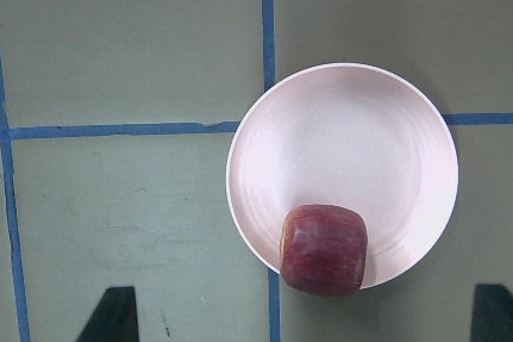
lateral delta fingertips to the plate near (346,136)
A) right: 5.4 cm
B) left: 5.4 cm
A
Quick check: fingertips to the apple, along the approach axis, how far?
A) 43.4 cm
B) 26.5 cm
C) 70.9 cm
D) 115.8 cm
B
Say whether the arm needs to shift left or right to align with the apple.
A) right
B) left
A
